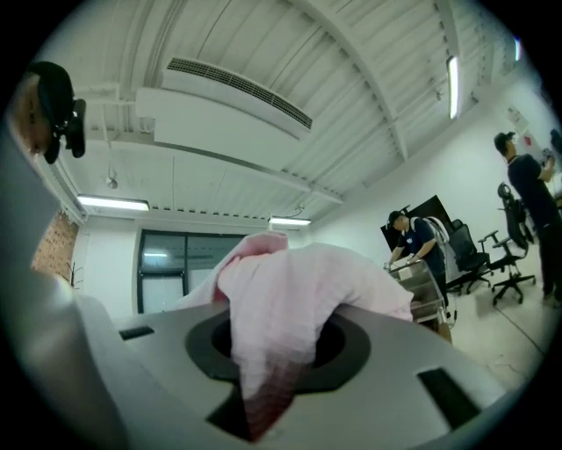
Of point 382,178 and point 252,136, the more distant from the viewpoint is point 382,178.
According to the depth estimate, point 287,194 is 9 ft from the camera.
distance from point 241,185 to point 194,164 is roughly 3 ft
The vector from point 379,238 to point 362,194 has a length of 4 ft.
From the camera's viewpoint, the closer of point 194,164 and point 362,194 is point 194,164.
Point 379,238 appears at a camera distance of 8 ft.
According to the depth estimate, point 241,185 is 7 ft from the camera.
